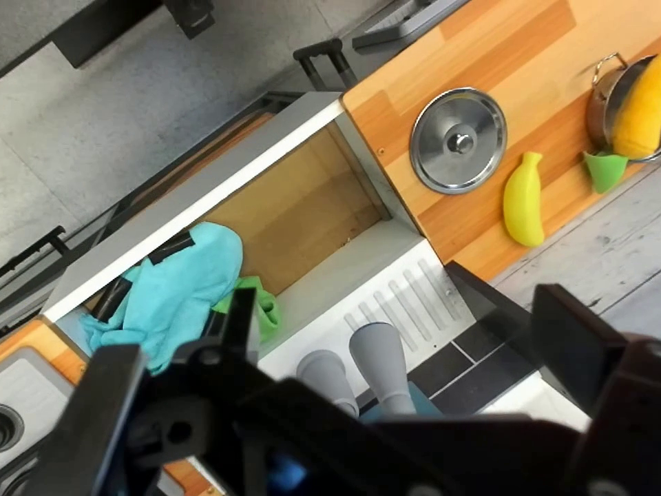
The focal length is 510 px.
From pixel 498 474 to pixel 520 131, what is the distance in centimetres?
44.0

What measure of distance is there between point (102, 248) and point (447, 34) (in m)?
0.39

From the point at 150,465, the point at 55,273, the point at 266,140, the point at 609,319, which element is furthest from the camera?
the point at 55,273

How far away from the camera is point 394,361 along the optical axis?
1.476 feet

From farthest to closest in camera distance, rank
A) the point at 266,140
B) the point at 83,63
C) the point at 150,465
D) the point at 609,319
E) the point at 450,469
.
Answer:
the point at 83,63 → the point at 266,140 → the point at 609,319 → the point at 150,465 → the point at 450,469

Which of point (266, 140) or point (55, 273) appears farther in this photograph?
point (55, 273)

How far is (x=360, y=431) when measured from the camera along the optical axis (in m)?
0.08

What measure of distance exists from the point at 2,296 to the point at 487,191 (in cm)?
72.6

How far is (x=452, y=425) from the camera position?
0.10 meters

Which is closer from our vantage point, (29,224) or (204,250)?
(204,250)

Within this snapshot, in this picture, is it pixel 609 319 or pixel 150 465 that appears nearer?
pixel 150 465

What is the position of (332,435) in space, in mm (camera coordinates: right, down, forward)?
(0, 31, 83)

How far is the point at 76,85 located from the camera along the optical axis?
86.2cm

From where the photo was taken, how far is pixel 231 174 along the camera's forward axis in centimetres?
46.0

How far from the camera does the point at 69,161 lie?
893mm

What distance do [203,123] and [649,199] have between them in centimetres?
71.7

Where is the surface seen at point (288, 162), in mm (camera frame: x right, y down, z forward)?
(-45, -92, 544)

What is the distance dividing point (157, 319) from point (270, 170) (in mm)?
194

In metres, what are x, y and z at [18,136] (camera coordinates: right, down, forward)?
(-0.545, -0.195, 0.863)

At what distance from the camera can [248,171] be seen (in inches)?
17.84

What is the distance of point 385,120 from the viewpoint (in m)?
0.43

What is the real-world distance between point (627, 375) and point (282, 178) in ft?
1.54

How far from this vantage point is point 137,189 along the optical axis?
85.7 cm
